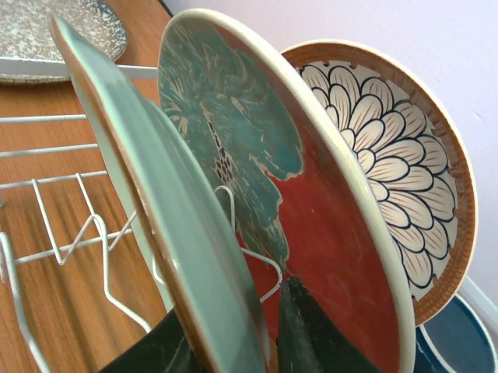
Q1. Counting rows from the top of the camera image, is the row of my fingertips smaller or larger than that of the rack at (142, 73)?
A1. Larger

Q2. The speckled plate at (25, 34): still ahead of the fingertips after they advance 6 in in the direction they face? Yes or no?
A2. Yes

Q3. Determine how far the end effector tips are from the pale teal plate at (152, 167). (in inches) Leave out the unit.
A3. 2.1

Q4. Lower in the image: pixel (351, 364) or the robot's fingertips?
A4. Pixel (351, 364)

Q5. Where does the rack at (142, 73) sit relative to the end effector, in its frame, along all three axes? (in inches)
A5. left: 3.1 / up: 1.7 / forward: 6.3

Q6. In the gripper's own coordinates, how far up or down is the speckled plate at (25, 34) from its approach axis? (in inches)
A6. up: 2.6

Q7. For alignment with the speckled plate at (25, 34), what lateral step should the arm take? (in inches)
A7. left: 10.2

